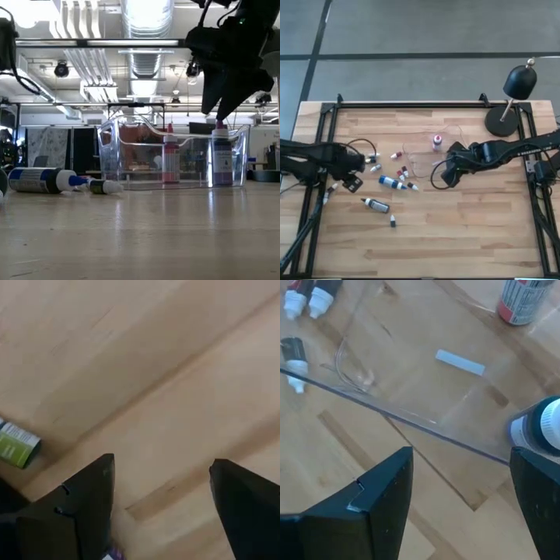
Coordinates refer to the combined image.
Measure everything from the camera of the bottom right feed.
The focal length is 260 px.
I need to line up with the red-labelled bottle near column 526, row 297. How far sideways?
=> I'd say 4.8 centimeters to the right.
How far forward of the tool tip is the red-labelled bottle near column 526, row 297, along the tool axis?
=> 11.0 centimeters ahead.
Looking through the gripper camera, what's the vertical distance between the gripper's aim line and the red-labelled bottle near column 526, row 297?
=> Move 7.0 centimeters up.
